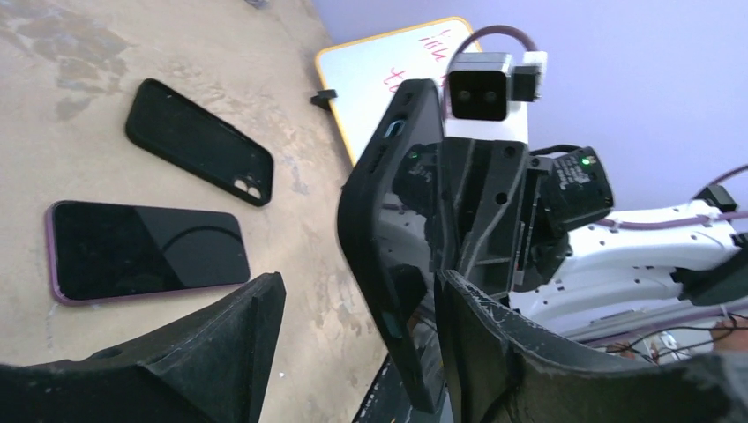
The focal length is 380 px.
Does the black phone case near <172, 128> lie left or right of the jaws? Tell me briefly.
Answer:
Left, as far as I can tell.
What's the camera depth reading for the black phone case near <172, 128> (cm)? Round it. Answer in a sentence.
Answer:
It's roughly 35 cm from the lens.
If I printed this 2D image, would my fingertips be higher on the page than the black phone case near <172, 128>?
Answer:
No.
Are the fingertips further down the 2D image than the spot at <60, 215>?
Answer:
Yes.
